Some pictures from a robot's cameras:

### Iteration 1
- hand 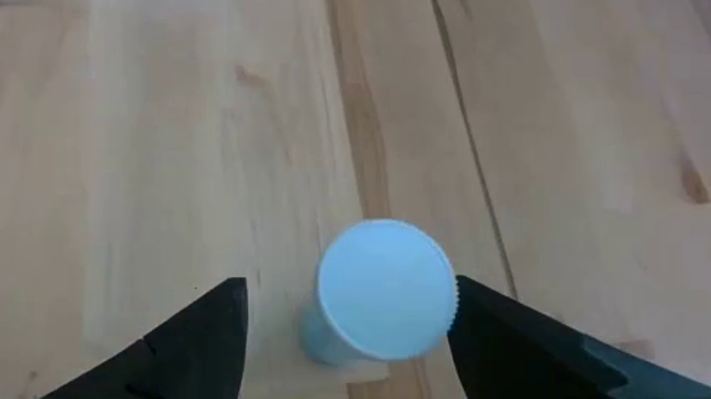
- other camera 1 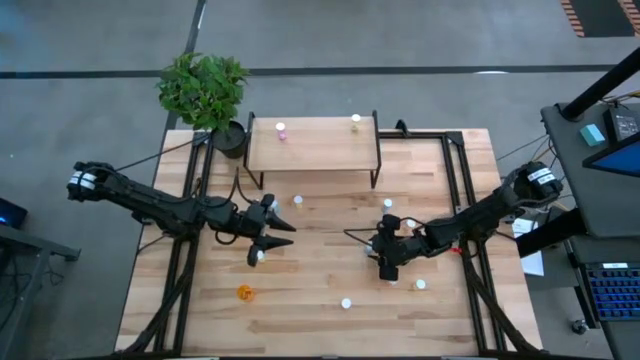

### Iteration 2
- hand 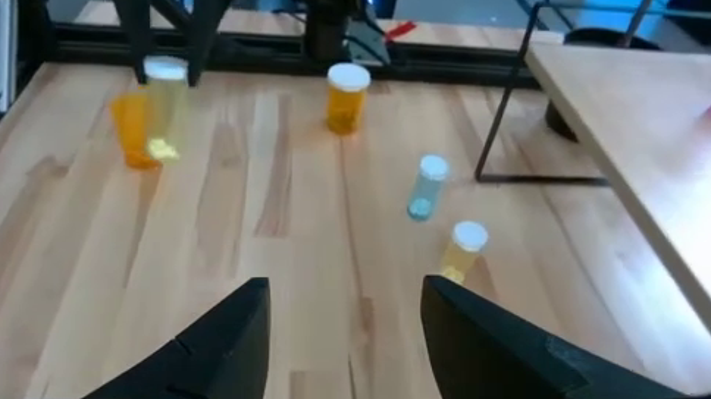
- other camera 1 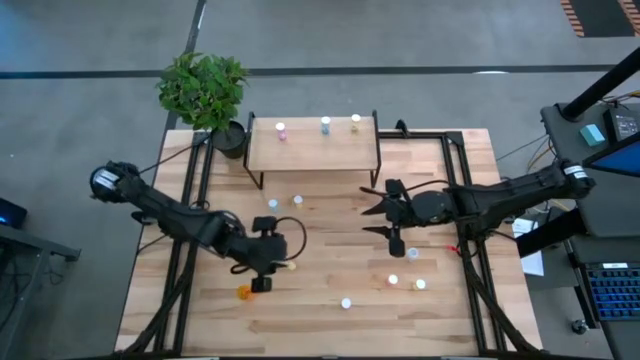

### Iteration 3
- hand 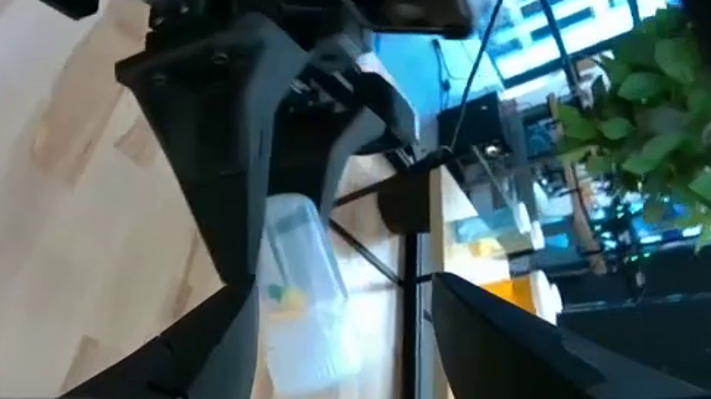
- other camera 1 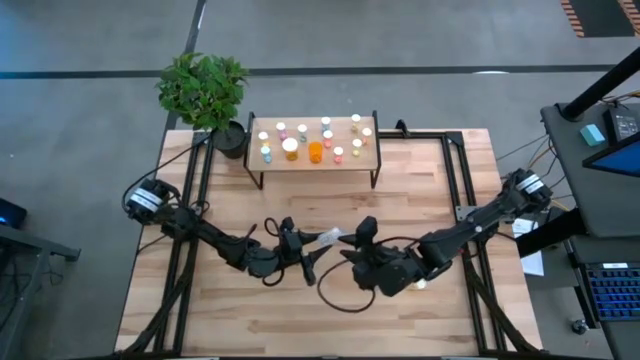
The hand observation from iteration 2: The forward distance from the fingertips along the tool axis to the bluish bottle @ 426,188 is 32 centimeters.
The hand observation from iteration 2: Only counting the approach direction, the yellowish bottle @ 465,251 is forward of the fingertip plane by 24 centimeters.
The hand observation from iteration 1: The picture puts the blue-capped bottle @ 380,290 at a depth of 9 centimeters.
